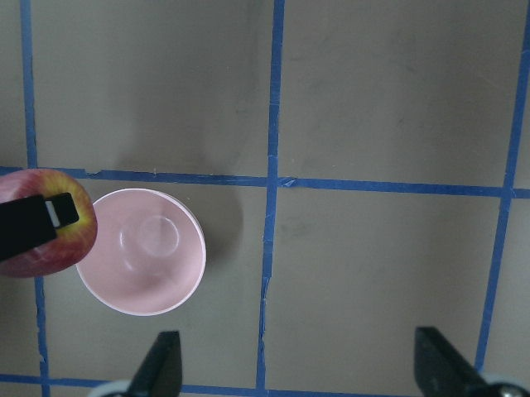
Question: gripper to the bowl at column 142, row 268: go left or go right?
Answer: I'd say left.

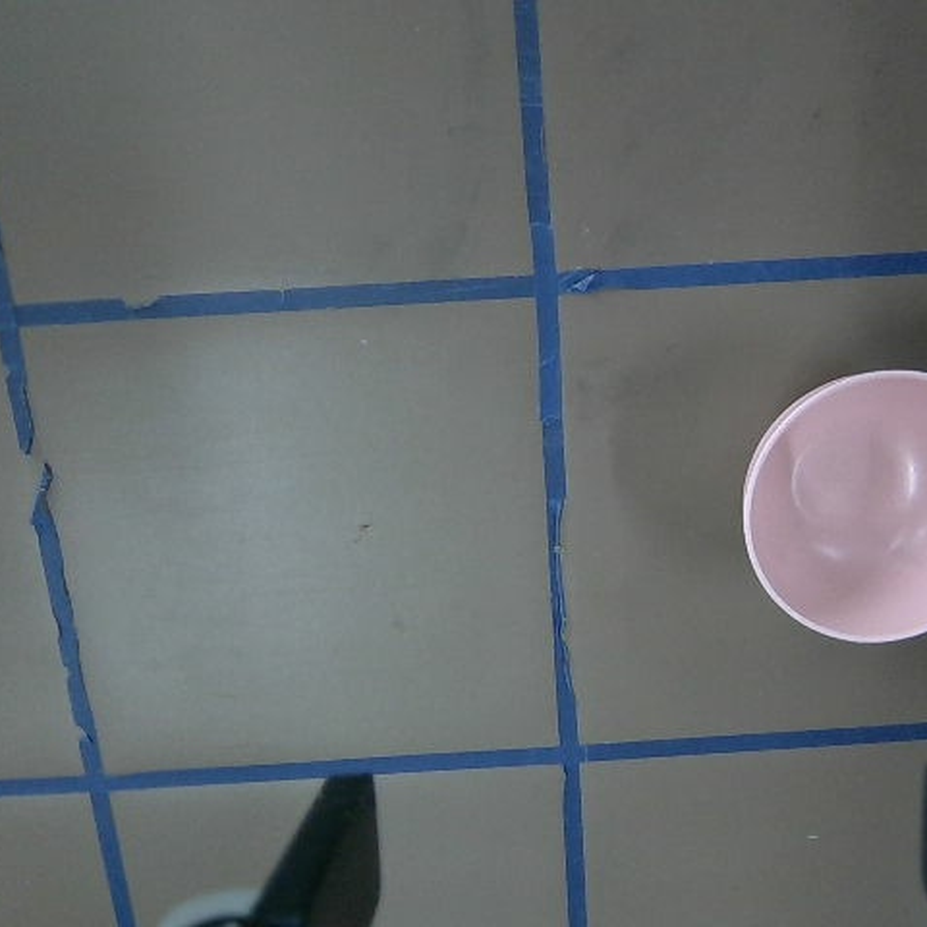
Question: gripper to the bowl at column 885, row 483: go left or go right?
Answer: I'd say right.

